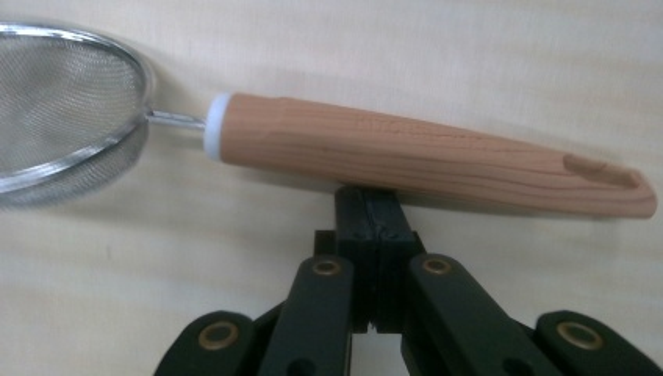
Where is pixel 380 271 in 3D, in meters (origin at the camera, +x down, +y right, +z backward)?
(0.019, 0.011, -0.077)

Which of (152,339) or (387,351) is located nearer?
(387,351)

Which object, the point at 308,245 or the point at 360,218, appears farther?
the point at 308,245

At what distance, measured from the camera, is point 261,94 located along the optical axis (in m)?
0.118

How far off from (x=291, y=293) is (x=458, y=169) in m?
0.070

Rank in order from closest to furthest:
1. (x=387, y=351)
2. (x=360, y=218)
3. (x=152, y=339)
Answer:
(x=360, y=218) → (x=387, y=351) → (x=152, y=339)

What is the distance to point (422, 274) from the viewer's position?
0.068 metres

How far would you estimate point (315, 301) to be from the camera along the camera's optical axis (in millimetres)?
61

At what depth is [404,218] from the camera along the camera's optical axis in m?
0.084

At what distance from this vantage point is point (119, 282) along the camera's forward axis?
12.8cm

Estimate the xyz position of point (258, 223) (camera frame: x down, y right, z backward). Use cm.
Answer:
(1.3, -2.6, -12.4)

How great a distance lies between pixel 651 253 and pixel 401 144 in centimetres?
10.0

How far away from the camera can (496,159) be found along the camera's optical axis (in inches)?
4.18

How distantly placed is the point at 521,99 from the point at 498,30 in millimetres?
24

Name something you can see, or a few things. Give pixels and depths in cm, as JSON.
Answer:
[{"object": "wooden handle", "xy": [429, 152], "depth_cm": 10.5}]

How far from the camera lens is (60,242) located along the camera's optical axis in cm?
12.7

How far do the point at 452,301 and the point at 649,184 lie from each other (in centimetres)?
10.1

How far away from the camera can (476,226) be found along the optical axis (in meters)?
0.121
